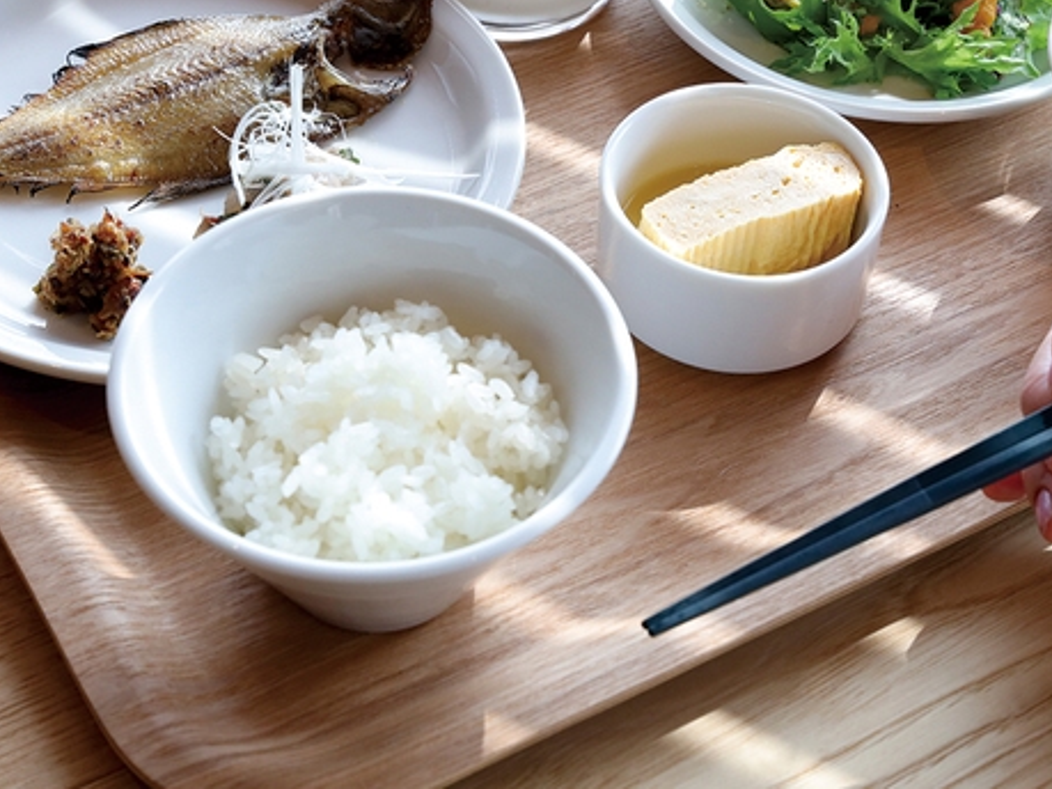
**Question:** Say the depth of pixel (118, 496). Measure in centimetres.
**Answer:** It's roughly 58.3 cm from the lens.

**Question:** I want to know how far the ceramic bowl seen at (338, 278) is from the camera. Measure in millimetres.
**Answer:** 575 mm or so.

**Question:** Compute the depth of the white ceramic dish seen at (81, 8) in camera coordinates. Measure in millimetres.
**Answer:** Looks like 699 mm.

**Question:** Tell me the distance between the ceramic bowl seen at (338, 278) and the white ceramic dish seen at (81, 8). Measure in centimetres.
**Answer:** About 17.7 cm apart.

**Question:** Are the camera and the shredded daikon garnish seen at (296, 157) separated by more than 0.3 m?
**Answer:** Yes

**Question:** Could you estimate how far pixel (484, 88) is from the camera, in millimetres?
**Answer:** The depth is 680 mm.

